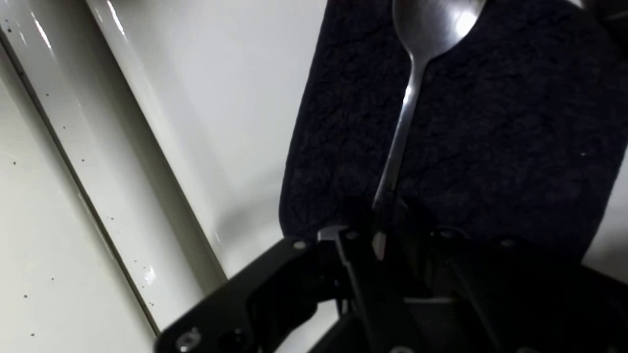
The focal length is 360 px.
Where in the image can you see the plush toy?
No plush toy in this image.

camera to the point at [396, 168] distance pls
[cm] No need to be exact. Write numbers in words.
Seventeen centimetres.

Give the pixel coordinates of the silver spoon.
[436, 29]

